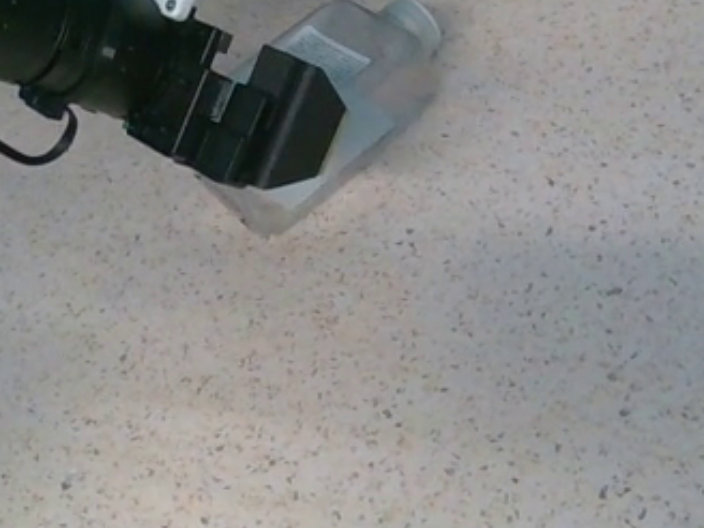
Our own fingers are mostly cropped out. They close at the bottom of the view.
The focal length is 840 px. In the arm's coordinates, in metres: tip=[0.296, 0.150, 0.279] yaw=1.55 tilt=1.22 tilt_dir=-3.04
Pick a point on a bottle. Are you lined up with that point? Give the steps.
Bottle: at (372, 54)
Spot straight below the gripper: below the picture
Offset right in the picture ~ -0.012 m
Offset up in the picture ~ 0.330 m
Picture right, in the arm's axes = (cos(yaw), sin(yaw)) = (cos(1.55), sin(1.55)) = (0.021, 1.000)
Picture up, in the arm's axes = (-sin(yaw), cos(yaw)) = (-1.000, 0.021)
Move = offset right * picture right + offset up * picture up = -0.012 * (0.021, 1.000) + 0.330 * (-1.000, 0.021) = (-0.330, -0.005) m
New position = tip + move = (0.296, 0.150) + (-0.330, -0.005) = (-0.034, 0.145) m
Length of the move = sqrt((-0.330)**2 + (-0.005)**2) = 0.330 m
Lined up (within 0.02 m)? 0.330 >= 0.02, so no
